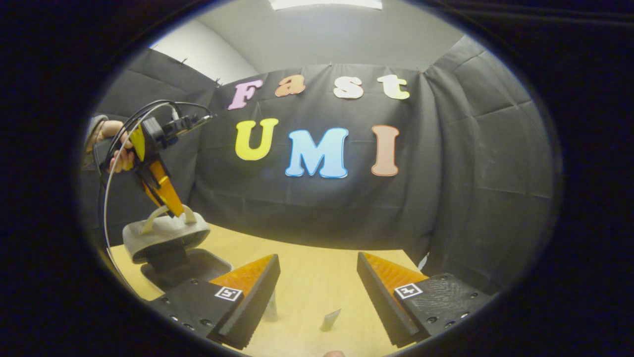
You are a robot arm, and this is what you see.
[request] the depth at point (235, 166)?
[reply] The depth is 35.5 inches.
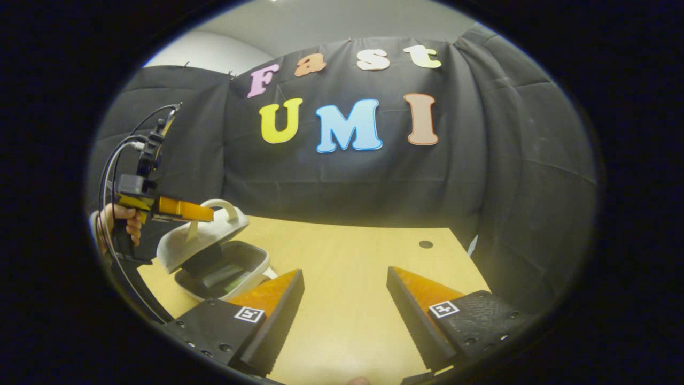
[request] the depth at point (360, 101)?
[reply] The depth is 28.0 inches.
